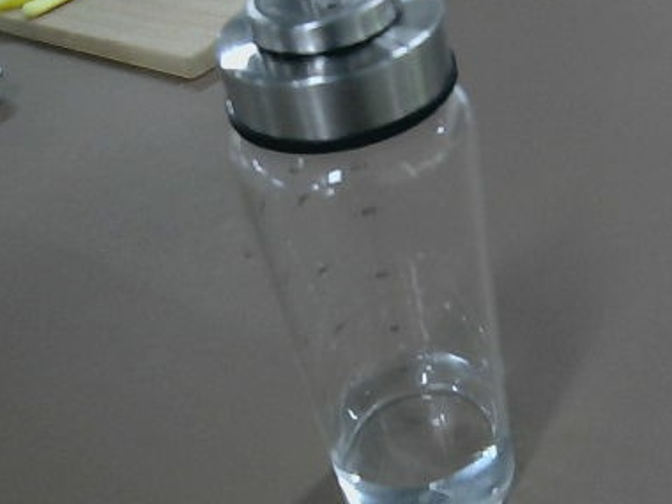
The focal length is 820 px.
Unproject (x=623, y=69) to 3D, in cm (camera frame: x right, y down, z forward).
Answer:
(17.1, -10.9, 47.8)

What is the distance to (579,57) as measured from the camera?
50.4 cm

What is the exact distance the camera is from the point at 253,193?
0.192 meters

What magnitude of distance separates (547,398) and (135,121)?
37.1 cm

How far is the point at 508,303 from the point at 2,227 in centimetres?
30.2

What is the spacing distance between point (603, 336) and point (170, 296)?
0.667ft

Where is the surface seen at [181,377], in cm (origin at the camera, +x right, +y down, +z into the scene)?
(-6.5, 5.3, 35.1)

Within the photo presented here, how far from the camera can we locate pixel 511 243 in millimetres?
371

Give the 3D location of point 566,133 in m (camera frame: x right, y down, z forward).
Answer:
(0.125, -0.064, 0.436)

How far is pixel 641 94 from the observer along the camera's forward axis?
0.451m

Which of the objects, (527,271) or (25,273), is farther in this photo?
(25,273)

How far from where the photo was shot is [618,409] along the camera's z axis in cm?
28.2

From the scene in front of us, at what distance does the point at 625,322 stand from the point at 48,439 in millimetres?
236

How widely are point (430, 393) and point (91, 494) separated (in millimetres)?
156

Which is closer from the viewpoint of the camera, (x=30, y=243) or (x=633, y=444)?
(x=633, y=444)

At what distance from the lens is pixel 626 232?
1.176 ft

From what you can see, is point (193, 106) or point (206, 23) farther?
point (206, 23)

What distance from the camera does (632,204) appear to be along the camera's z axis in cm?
37.4

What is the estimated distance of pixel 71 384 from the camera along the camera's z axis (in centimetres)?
36.4

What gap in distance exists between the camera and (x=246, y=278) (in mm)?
397

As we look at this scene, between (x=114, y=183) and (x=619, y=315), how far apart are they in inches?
12.32

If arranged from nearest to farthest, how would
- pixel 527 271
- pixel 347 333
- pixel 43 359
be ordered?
pixel 347 333
pixel 527 271
pixel 43 359

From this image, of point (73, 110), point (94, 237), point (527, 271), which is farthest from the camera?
point (73, 110)
